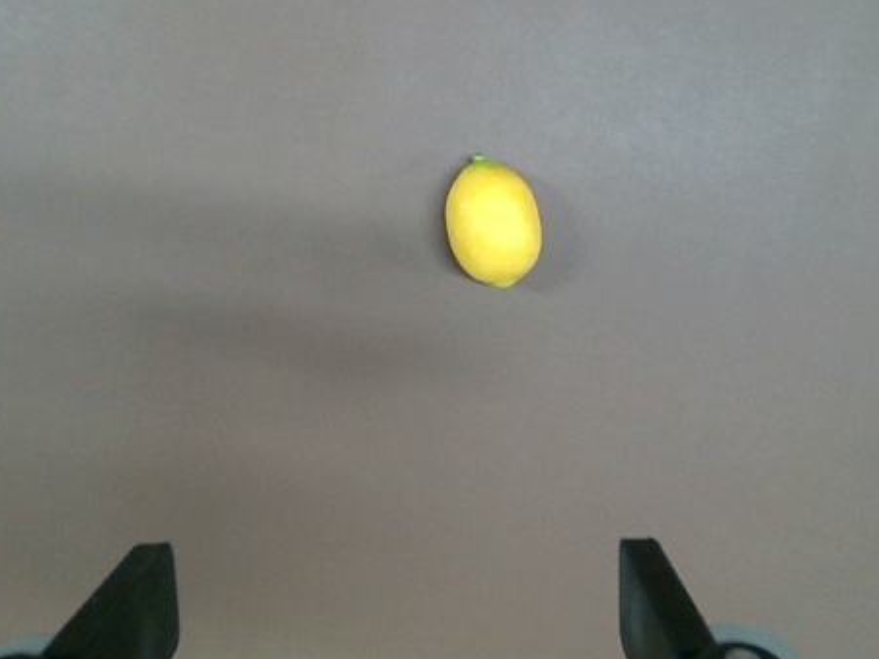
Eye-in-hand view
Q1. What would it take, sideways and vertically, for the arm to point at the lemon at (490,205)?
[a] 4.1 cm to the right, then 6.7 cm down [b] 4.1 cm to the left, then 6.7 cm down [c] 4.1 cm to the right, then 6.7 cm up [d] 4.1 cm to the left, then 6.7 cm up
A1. c

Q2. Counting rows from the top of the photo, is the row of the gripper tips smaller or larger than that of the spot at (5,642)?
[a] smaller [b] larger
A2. a

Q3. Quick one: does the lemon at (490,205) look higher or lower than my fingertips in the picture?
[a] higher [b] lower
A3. a

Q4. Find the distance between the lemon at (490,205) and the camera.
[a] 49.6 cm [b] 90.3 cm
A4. a

